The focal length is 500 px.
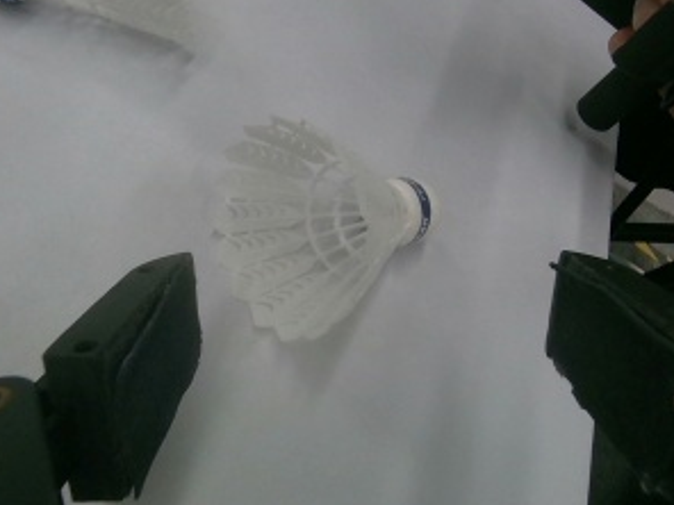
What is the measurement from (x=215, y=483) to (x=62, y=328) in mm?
60

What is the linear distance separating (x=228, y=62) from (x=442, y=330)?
0.458 feet

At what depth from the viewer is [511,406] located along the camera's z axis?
186 millimetres

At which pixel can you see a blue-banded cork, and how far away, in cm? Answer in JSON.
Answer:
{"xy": [417, 210], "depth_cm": 17.3}

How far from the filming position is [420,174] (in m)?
0.222

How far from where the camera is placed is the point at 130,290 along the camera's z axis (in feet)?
0.266

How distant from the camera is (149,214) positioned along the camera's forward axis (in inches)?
6.33

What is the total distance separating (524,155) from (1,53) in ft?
0.764

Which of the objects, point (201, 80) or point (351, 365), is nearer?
point (351, 365)

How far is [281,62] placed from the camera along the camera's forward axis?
218 millimetres

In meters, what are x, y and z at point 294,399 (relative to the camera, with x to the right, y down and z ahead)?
(-0.013, 0.046, 0.153)

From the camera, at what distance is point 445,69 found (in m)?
0.265

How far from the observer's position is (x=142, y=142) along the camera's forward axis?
172mm

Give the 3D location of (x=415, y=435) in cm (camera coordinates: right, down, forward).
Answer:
(2.6, 6.1, 16.5)

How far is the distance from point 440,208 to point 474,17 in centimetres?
15.7

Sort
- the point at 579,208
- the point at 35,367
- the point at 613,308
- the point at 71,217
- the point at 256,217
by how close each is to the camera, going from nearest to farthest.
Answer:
1. the point at 613,308
2. the point at 35,367
3. the point at 71,217
4. the point at 256,217
5. the point at 579,208

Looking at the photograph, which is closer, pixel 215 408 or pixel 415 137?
pixel 215 408

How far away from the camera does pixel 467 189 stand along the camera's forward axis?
0.229 meters
